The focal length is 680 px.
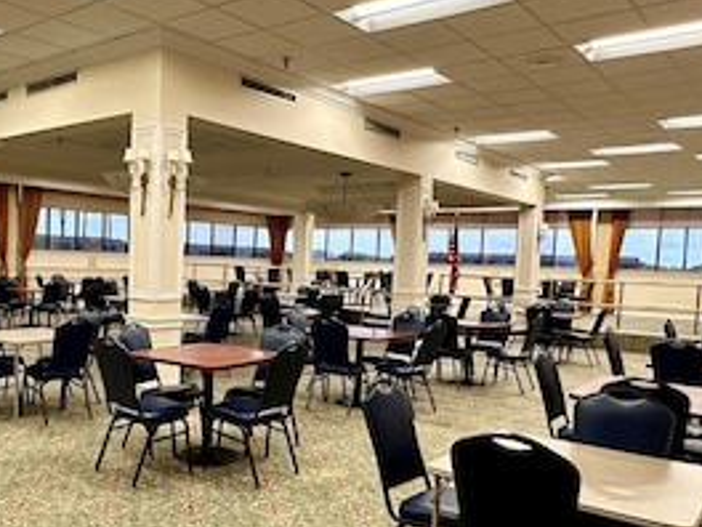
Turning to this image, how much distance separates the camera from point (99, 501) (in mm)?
3740

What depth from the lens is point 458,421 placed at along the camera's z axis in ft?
21.8

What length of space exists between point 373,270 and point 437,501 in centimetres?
2086

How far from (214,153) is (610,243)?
14.2m

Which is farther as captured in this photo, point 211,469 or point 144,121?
point 144,121

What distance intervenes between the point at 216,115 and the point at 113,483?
4114 millimetres

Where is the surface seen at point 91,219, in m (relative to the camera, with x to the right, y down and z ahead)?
(-7.11, -1.16, 17.49)

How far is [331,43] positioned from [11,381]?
476 centimetres

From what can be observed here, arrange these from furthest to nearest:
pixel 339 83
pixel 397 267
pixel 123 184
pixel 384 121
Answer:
pixel 123 184
pixel 397 267
pixel 384 121
pixel 339 83

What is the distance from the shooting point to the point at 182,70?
6.59m

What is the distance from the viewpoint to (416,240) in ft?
36.3

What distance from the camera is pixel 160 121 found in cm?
634

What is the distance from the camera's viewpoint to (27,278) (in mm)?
15276

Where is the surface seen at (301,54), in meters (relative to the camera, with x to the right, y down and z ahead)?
(-0.57, -1.98, 6.79)

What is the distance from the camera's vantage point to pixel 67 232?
16833 millimetres

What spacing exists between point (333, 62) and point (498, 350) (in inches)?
149

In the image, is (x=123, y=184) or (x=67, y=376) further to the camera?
(x=123, y=184)

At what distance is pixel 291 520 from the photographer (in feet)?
12.4

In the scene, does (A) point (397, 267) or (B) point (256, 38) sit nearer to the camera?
(B) point (256, 38)

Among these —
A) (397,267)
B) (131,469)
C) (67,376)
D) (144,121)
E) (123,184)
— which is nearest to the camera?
(131,469)

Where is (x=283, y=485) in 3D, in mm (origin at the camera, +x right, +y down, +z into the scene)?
(-482, 1463, 4340)

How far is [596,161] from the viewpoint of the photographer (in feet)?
42.6

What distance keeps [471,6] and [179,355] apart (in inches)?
135
